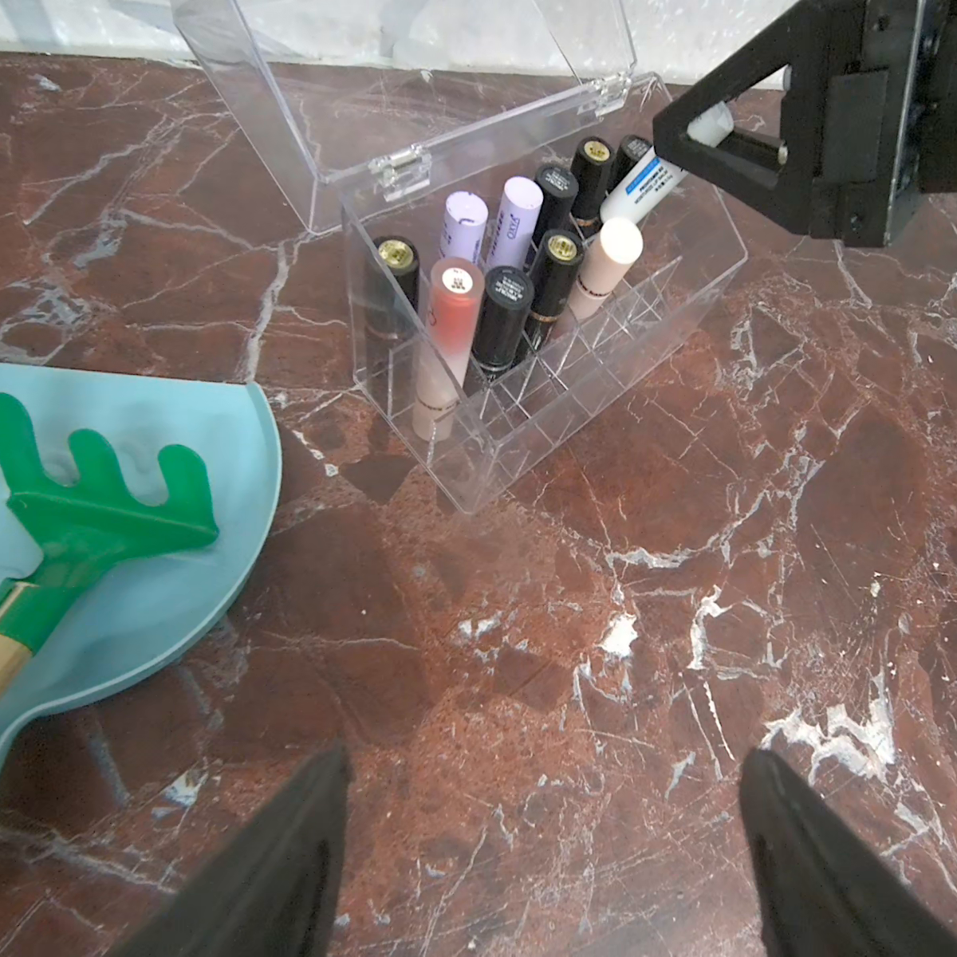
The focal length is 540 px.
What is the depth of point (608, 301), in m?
0.253
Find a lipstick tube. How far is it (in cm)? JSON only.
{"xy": [457, 287], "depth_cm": 18.4}
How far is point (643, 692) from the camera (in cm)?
23.9
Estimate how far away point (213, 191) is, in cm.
28.3
